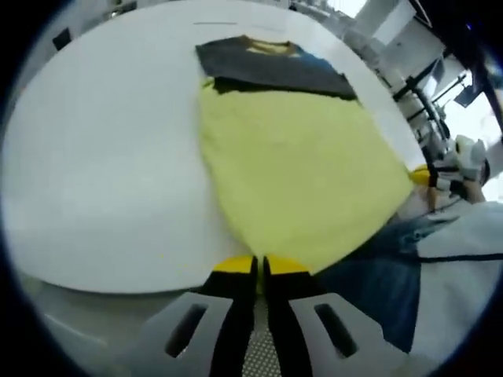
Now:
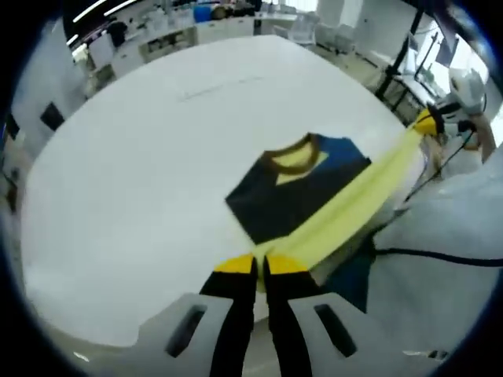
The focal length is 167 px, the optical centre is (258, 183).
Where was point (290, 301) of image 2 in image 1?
on the gripper
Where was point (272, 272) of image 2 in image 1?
on the gripper
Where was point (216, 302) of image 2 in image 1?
on the gripper
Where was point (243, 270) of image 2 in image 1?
on the gripper
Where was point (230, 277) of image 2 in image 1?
on the gripper
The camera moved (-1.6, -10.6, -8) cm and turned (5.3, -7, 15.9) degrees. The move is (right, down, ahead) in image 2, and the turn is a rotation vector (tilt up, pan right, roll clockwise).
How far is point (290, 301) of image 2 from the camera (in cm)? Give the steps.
In image 1: it moves with the camera, so can't triangulate
Depth ≈ 6.0 cm
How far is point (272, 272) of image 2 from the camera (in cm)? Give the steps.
In image 1: it moves with the camera, so can't triangulate
Depth ≈ 8.7 cm
